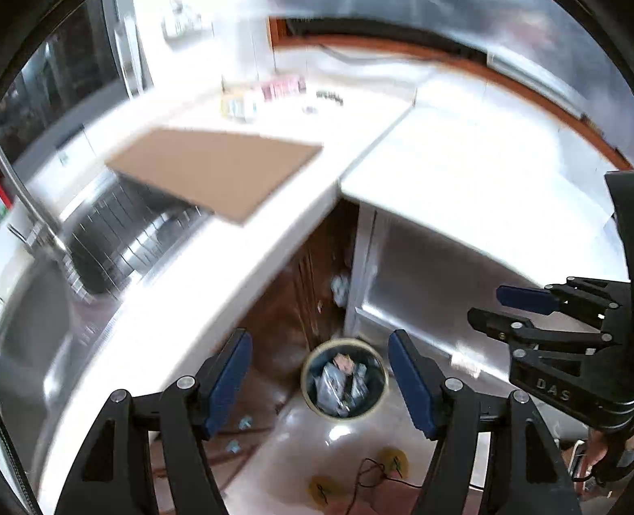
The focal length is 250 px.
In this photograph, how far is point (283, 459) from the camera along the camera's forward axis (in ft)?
2.027

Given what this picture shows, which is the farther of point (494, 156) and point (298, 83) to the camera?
point (298, 83)

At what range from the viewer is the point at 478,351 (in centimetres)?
38.7

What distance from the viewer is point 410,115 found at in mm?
403

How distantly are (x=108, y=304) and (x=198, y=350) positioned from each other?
0.131 m

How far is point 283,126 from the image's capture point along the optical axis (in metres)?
0.368

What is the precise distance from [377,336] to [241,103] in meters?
0.587

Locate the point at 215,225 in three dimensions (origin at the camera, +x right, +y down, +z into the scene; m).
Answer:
(-0.101, -0.033, 0.233)

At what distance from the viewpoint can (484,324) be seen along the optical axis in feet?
0.441

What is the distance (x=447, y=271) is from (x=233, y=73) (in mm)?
727

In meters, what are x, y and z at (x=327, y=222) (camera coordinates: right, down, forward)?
(0.014, -0.048, 0.337)

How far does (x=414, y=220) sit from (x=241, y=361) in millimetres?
207

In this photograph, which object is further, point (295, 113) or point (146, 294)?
point (295, 113)

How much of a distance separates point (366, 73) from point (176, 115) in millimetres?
489

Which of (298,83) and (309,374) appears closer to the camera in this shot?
(298,83)

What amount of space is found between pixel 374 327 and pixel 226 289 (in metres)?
0.430

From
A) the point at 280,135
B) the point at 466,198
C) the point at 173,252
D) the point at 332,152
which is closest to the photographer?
the point at 173,252

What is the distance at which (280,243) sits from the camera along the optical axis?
22.6 centimetres

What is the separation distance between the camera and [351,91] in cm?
49.3

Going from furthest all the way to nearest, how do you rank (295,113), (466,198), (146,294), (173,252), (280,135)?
(295,113)
(280,135)
(466,198)
(173,252)
(146,294)

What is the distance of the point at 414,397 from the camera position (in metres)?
0.074

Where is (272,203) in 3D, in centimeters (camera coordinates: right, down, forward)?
(-4.5, -5.5, 24.7)

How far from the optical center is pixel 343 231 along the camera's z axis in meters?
0.394
